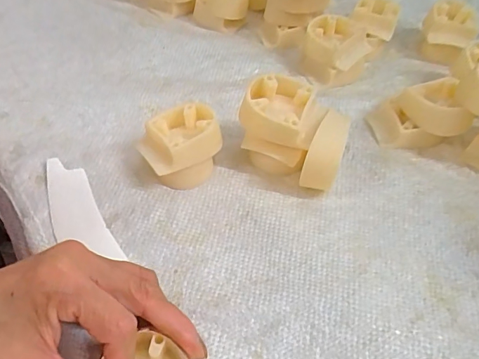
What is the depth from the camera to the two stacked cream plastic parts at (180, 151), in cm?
31.3
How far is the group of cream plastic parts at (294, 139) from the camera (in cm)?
31.3
